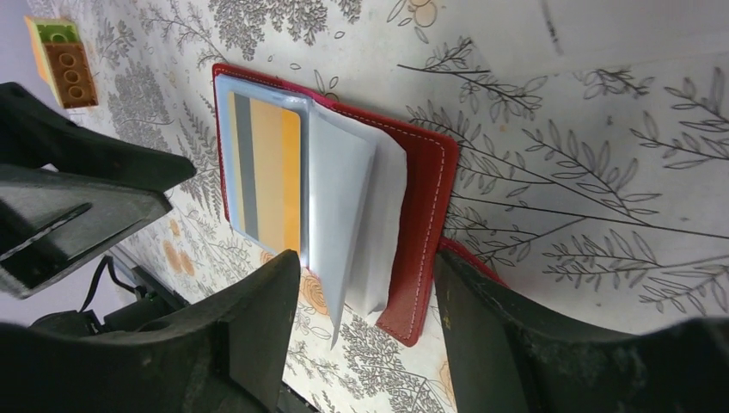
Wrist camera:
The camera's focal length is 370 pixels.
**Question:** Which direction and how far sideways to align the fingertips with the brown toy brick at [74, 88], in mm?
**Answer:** Left: 307 mm.

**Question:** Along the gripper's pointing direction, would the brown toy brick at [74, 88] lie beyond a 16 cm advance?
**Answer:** Yes.

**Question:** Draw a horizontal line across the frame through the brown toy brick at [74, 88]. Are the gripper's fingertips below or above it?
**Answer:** Below.

